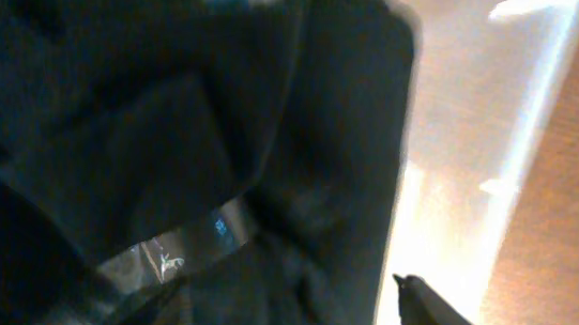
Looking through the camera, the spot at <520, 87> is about 10 in away.
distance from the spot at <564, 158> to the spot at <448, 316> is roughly 10 in
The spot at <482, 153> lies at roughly 10 in from the camera.
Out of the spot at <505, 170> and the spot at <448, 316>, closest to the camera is the spot at <448, 316>.
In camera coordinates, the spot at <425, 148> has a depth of 10 in.
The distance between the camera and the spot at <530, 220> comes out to 10 in.
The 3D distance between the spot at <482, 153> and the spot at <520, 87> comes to 2 in.
